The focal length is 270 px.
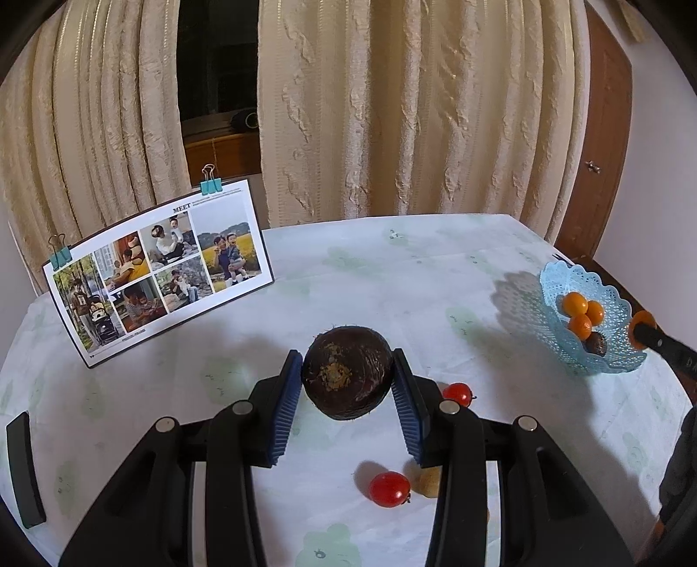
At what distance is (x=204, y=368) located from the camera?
24.2 cm

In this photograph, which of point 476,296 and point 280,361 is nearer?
point 280,361

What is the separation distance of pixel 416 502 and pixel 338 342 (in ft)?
0.509

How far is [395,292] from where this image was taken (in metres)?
0.345

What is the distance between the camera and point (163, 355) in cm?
24.9

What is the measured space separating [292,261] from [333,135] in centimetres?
33.0

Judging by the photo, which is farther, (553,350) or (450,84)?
(450,84)

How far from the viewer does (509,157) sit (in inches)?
28.02

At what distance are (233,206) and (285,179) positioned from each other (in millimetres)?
350

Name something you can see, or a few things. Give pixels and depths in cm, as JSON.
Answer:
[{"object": "dark brown fruit", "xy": [347, 372], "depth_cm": 10.4}, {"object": "small yellowish fruit", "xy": [429, 482], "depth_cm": 15.0}, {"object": "clipped photo card", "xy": [160, 266], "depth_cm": 25.7}]

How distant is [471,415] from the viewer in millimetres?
71

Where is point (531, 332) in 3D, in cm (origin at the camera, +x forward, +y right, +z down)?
(28.6, 24.3, 5.8)

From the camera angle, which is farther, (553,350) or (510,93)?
(510,93)

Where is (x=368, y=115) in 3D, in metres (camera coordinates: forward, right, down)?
(0.590, 0.059, -0.445)

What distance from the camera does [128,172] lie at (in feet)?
1.261

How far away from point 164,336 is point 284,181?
1.537 feet

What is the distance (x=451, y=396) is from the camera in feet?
0.681

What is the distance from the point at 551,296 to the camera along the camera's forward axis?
317 mm
